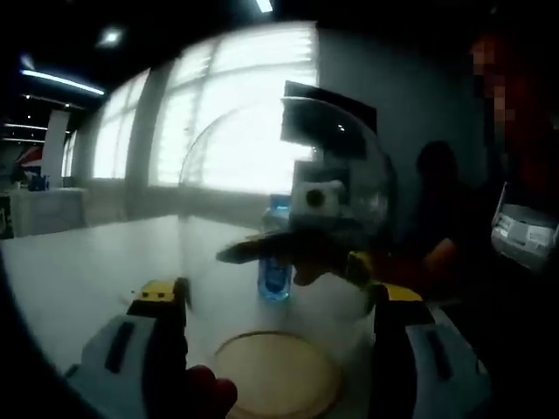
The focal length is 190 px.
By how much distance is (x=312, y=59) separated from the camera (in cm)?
121.4

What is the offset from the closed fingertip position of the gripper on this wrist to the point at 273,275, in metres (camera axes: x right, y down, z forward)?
(-0.020, 0.081, 0.206)

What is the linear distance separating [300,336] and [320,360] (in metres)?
0.06

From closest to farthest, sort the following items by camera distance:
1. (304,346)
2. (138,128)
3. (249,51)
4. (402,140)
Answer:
(304,346)
(402,140)
(249,51)
(138,128)

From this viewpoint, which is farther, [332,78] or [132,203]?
[132,203]

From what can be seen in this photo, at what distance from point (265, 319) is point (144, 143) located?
7.524ft

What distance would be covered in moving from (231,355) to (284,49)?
195.7 centimetres

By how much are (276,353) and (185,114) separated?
195.8 centimetres

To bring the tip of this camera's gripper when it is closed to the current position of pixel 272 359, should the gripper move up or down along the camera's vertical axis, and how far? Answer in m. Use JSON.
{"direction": "down", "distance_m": 0.144}

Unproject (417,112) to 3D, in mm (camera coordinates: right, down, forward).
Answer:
(1009, -708, 1012)

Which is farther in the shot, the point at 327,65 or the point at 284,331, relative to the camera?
the point at 327,65

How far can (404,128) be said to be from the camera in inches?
41.51

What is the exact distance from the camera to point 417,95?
1.00 metres

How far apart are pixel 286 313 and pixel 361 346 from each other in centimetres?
15.5

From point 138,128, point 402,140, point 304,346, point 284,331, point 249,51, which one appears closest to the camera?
point 304,346

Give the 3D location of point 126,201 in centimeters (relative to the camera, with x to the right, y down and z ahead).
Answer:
(-200.1, -4.8, 168.8)

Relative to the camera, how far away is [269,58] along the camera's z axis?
1292 mm

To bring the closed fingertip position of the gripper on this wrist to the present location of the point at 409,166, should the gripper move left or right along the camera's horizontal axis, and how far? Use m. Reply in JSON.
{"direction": "right", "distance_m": 0.853}

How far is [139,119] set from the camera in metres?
1.64

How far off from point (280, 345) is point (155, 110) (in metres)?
2.44

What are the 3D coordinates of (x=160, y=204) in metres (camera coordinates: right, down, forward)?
(-1.284, -0.004, 1.590)

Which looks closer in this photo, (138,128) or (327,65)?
(327,65)

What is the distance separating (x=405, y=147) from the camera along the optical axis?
1.06 m

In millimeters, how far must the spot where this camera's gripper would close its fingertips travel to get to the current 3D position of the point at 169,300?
77

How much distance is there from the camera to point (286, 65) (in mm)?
1264

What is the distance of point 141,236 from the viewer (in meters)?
0.57

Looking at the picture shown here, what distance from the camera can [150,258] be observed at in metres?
0.44
